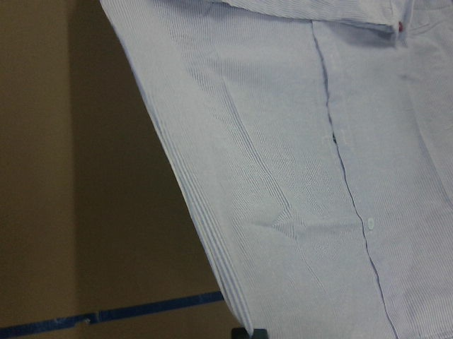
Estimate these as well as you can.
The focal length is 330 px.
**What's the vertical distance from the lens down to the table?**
357 mm

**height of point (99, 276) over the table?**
0 mm

